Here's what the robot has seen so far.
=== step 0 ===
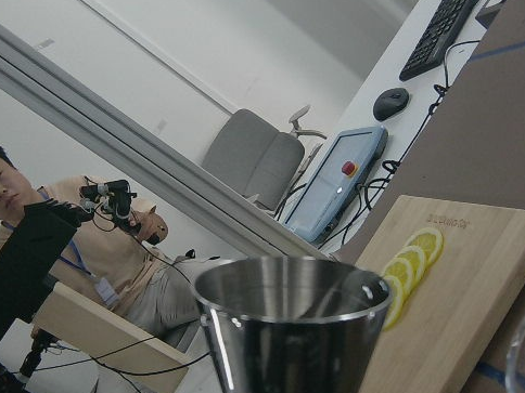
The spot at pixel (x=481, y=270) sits 18 inches from the camera.
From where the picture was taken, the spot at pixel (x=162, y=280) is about 65 inches away.
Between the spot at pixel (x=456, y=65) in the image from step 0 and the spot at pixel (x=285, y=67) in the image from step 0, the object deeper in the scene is the spot at pixel (x=285, y=67) in the image from step 0.
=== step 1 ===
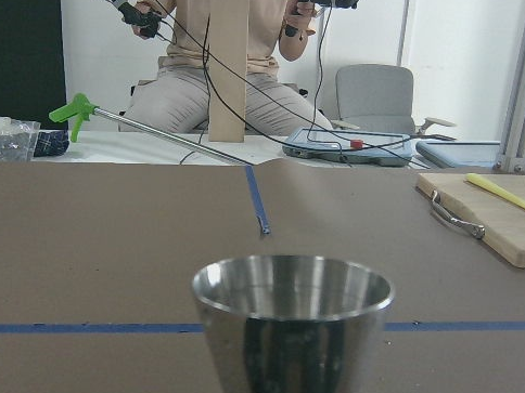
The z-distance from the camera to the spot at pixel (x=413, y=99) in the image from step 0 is 44 inches.
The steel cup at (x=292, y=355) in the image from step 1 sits 7 inches from the camera.
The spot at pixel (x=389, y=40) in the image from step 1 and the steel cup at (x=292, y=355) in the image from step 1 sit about 105 inches from each other.
